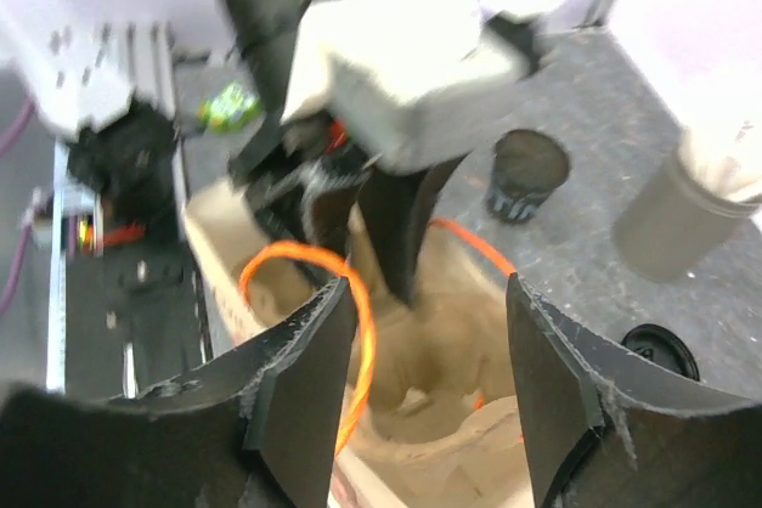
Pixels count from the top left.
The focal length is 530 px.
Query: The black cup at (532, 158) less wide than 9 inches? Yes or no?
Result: Yes.
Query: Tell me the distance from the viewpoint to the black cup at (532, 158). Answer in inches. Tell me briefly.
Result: The black cup at (532, 158) is at a depth of 25 inches.
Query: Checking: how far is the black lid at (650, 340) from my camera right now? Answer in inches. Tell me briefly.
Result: In camera coordinates, the black lid at (650, 340) has a depth of 22 inches.
